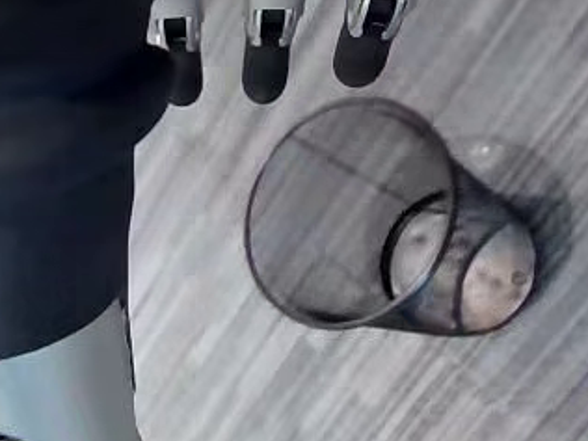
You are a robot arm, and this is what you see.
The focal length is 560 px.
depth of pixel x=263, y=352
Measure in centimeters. roughly 82.5cm
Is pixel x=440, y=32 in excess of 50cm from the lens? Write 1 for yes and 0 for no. 1
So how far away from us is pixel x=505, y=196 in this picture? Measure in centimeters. roughly 68.7cm
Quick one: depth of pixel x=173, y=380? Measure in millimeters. roughly 909mm
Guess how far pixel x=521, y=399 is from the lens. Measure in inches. roughly 24.8in
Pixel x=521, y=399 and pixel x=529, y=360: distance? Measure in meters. roughly 0.040m
